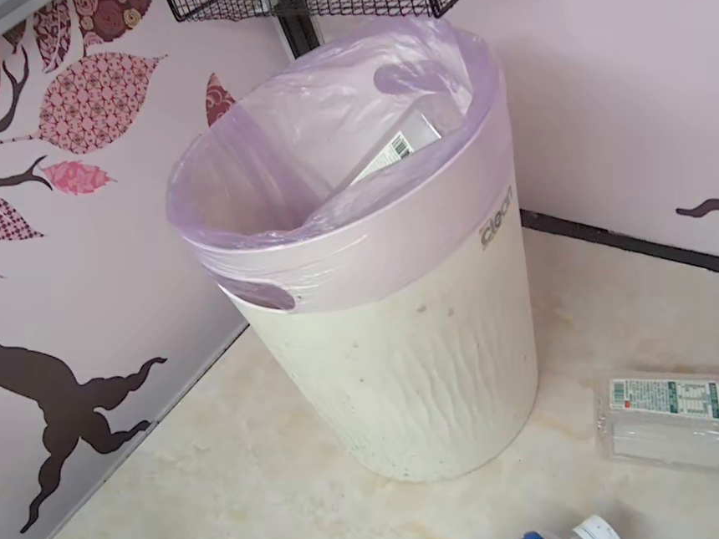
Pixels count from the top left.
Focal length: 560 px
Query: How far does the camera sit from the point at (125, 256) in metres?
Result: 0.681 m
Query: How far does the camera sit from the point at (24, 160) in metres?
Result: 0.576 m
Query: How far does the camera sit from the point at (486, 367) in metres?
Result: 0.439 m
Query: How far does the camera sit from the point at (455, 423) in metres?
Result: 0.461 m
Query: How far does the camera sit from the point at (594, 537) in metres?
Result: 0.405 m
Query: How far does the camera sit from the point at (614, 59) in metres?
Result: 0.556 m
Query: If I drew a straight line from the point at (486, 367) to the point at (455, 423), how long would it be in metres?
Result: 0.054 m
